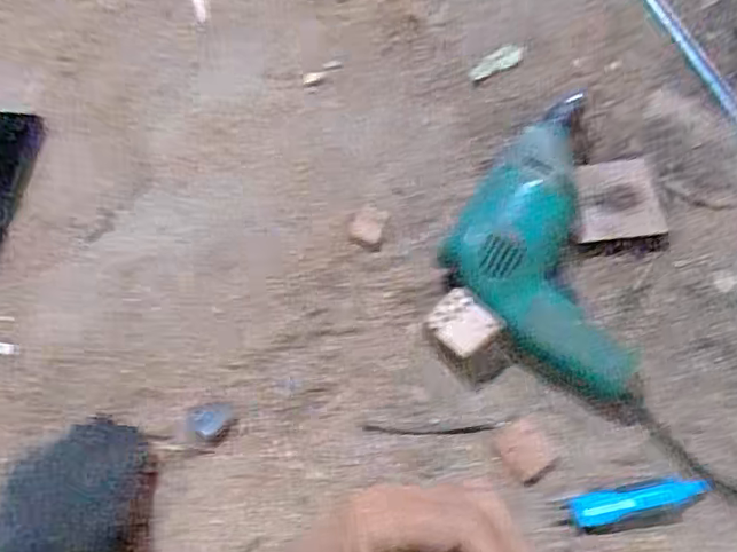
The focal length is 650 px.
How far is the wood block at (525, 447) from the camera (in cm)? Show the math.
Edges: (507, 422), (543, 476)
Real size parallel to the image plane ~ 4.9 cm
Size in the image = sqrt((543 - 507)**2 + (476 - 422)**2) = 65 px
Distance from the camera = focal length * real size / size in the image = 650 * 4.9 / 65 = 49.0 cm
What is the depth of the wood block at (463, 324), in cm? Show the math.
Edges: (440, 299), (488, 346)
Real size parallel to the image plane ~ 5.2 cm
Size in the image = sqrt((488 - 440)**2 + (346 - 299)**2) = 67 px
Distance from the camera = focal length * real size / size in the image = 650 * 5.2 / 67 = 50.4 cm
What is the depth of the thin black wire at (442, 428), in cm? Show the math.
Edges: (361, 429), (499, 428)
Real size parallel to the image plane ~ 10.5 cm
Size in the image = sqrt((499 - 361)**2 + (429 - 428)**2) = 138 px
Distance from the camera = focal length * real size / size in the image = 650 * 10.5 / 138 = 49.5 cm
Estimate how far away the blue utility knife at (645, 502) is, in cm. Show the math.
Edges: (567, 518), (708, 486)
Real size parallel to the image plane ~ 10.4 cm
Size in the image = sqrt((708 - 567)**2 + (518 - 486)**2) = 145 px
Distance from the camera = focal length * real size / size in the image = 650 * 10.4 / 145 = 46.6 cm
